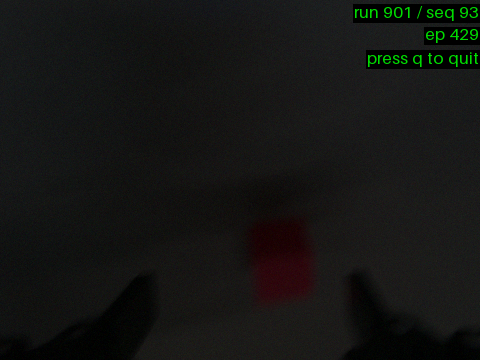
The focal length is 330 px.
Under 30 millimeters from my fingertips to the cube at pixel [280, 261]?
yes
